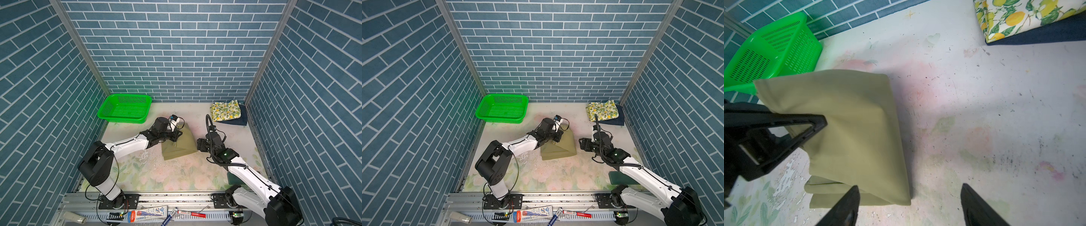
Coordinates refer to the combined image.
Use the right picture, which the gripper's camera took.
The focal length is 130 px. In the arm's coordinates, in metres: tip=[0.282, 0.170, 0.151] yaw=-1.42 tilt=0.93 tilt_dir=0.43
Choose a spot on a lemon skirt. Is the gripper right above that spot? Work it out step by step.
Lemon skirt: at (1017, 17)
Where the gripper would land: (934, 181)
Gap right in the picture ≈ 0.165 m
Gap up in the picture ≈ 0.238 m
Picture right, in the arm's axes = (cos(yaw), sin(yaw)) = (cos(-1.42), sin(-1.42)) = (0.150, -0.989)
Picture up, in the arm's axes = (-sin(yaw), cos(yaw)) = (0.989, 0.150)
Move = gap right × picture right + gap up × picture up = 0.165 × (0.150, -0.989) + 0.238 × (0.989, 0.150) = (0.260, -0.127) m
Target = tip + move = (0.282, 0.170) + (0.260, -0.127) = (0.542, 0.043) m
Distance to move = √(0.260² + (-0.127)²) = 0.289 m
Lined up (within 0.02 m)? 0.289 ≥ 0.02, so no
